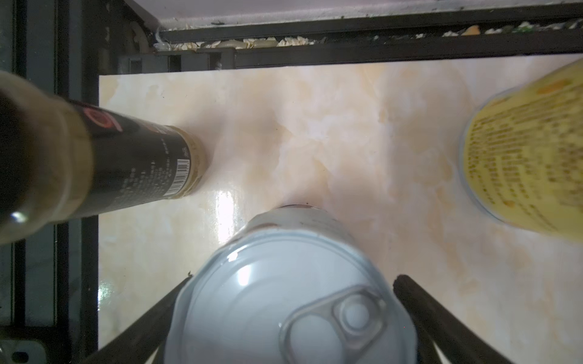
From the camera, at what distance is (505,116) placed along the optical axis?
9.1 centimetres

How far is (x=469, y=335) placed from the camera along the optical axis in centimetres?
6.1

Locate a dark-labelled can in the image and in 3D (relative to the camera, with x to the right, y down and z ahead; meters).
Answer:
[141,163], at (-0.058, -0.003, 0.077)

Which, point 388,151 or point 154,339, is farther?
point 388,151

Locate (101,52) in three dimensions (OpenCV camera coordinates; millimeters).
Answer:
(-132, -77, 138)

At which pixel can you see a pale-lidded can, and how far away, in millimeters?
(268, 299), 62 millimeters

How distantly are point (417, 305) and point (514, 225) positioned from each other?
0.078 meters

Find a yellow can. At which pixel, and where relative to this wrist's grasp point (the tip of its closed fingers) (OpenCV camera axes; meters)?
[520, 157], offset (0.092, -0.057, -0.012)

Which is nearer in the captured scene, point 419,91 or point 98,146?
point 98,146

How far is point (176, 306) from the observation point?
0.211 feet

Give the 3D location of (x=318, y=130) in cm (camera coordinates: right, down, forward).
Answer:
(1.4, -2.4, 12.1)

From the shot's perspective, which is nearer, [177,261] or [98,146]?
[98,146]

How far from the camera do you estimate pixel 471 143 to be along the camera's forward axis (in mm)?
108

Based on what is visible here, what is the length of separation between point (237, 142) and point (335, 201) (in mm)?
67

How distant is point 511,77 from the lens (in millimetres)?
112

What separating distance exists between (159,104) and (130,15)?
0.326 feet

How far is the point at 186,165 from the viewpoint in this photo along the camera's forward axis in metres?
0.104

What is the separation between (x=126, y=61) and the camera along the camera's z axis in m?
0.147

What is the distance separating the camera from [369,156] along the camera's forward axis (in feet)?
0.391

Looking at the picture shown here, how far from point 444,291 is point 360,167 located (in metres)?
0.081
